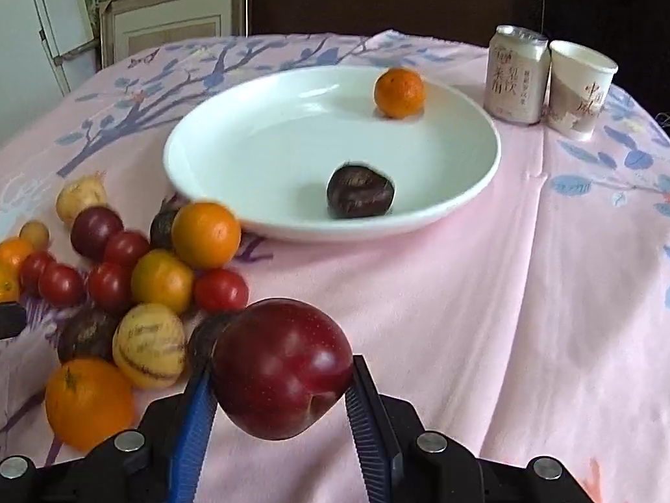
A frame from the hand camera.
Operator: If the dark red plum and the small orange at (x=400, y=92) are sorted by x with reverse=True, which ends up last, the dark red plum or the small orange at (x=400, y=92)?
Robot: the dark red plum
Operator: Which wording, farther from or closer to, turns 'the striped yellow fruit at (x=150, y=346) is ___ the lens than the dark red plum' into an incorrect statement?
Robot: closer to
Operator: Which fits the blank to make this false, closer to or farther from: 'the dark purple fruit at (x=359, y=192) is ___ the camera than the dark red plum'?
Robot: closer to
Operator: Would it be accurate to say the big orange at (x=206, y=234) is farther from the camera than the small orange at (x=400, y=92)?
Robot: no
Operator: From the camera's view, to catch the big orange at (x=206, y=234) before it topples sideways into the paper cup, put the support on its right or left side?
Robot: right
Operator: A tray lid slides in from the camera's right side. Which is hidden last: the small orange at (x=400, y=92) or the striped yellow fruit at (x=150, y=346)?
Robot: the striped yellow fruit
